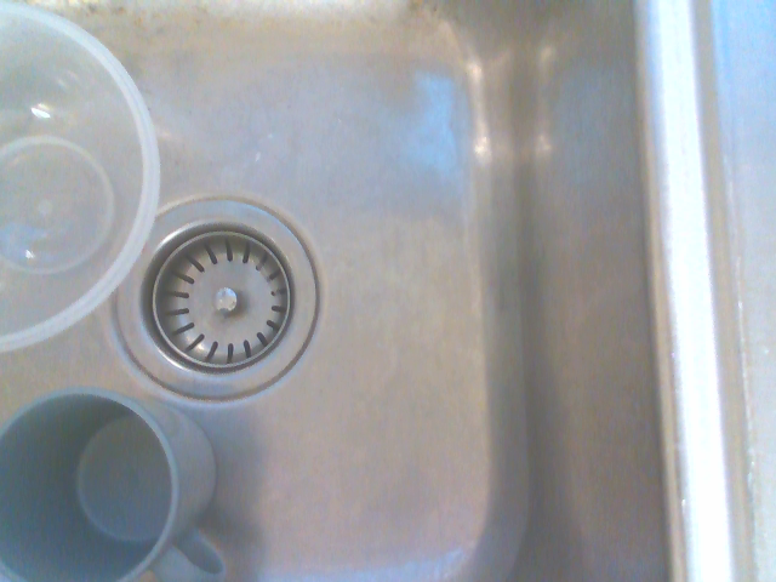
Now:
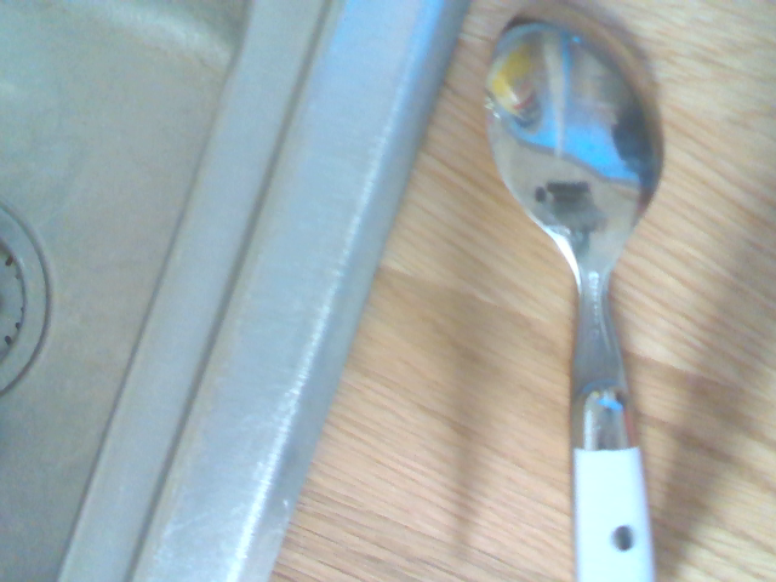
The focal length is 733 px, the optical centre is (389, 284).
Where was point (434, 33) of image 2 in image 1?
out of view
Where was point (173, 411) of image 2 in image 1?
[695, 77]
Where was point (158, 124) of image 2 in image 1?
[352, 83]
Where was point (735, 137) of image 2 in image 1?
out of view
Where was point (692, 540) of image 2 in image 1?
out of view
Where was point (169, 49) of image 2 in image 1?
[340, 19]
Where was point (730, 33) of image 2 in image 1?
out of view
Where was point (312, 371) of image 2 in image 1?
out of view
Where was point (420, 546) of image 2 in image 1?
out of view
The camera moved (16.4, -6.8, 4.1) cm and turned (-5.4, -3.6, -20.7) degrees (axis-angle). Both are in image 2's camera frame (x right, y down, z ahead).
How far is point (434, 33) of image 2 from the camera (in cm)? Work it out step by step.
Match in image 1: out of view, so can't triangulate
Depth by eye ≈ 15.6 cm
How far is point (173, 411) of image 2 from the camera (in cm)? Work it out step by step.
Match in image 1: (695, 77)
Lens distortion: small
With the camera's turn undone = (695, 77) rotated by (5.4, 3.6, 20.7) degrees = (828, 133)
Disparity in x = 828 − 173 = 655 px
Pixels from centre = 828 − 389 = 439 px
Depth = (focal length × move right − pixels from centre × move ahead) ÷ disparity = (733 × 16.4 − 439 × 4.1) ÷ 655 = (12021.2 − 1799.9) ÷ 655 = 10221.3 ÷ 655 = 15.6 cm
